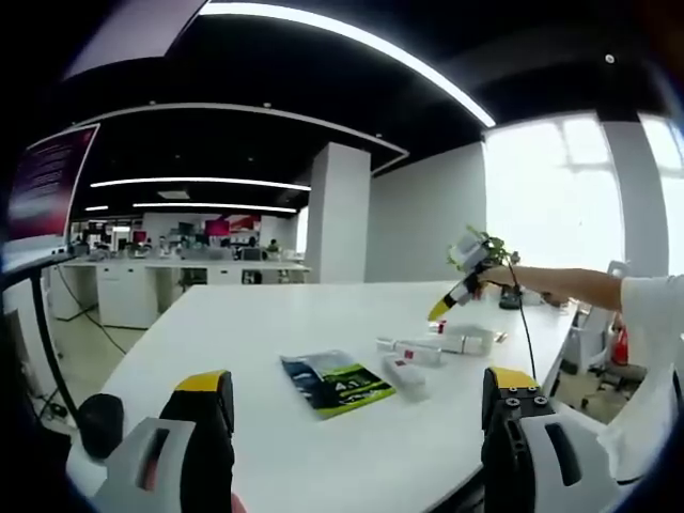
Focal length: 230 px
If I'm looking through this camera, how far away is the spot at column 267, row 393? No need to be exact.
~25 centimetres
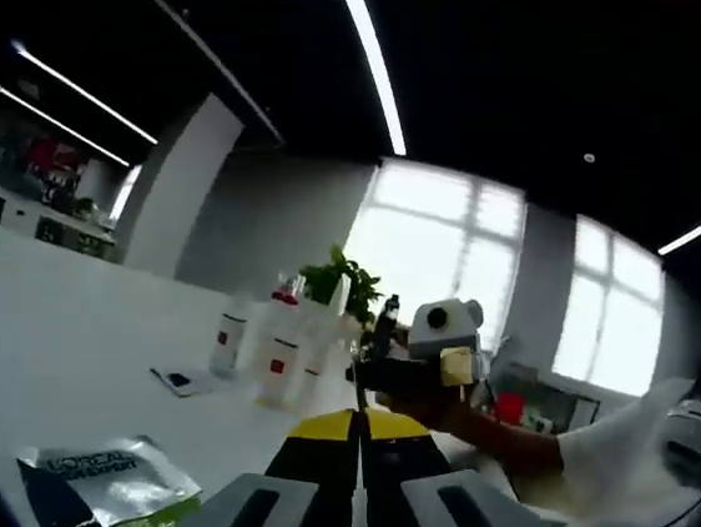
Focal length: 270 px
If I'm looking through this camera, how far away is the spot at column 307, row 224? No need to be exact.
~284 centimetres
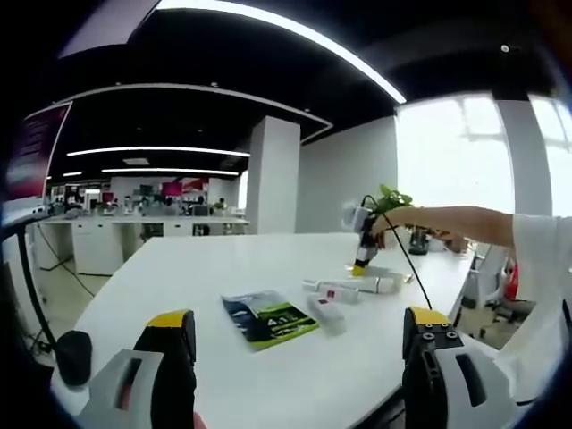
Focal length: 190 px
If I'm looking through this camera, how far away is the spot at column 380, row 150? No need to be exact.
~250 centimetres
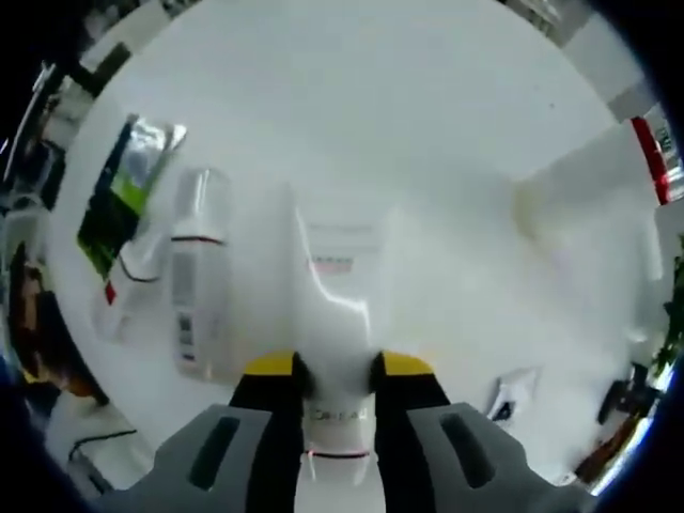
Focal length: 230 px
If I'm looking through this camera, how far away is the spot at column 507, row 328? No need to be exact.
~13 centimetres
